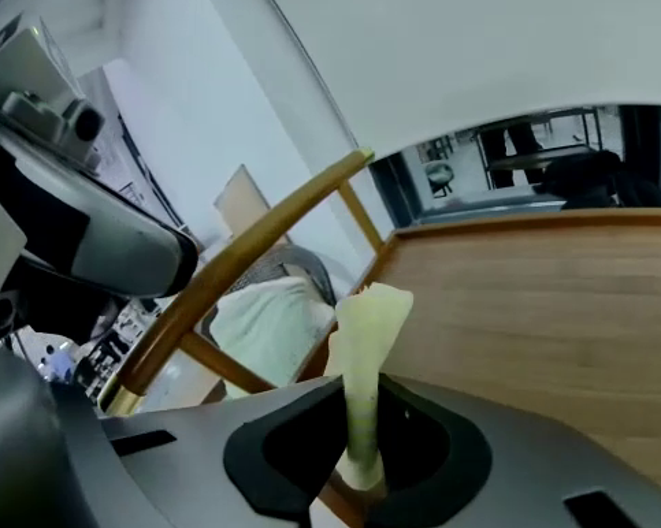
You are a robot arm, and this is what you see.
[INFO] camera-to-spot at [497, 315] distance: 12.6 centimetres
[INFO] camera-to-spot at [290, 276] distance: 85.0 centimetres
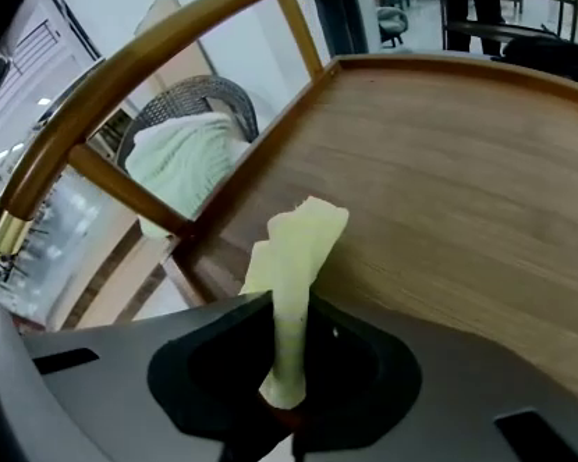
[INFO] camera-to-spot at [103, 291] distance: 114.5 centimetres
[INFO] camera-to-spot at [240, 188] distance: 17.7 centimetres
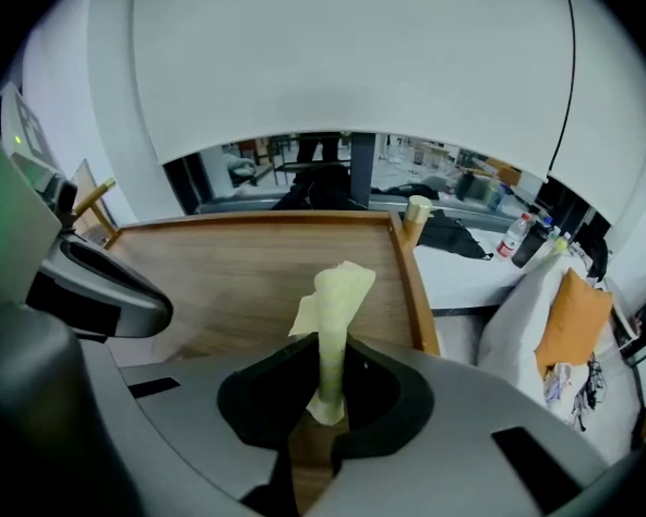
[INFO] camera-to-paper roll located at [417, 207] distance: 14.9 centimetres
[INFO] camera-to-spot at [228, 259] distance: 18.2 centimetres
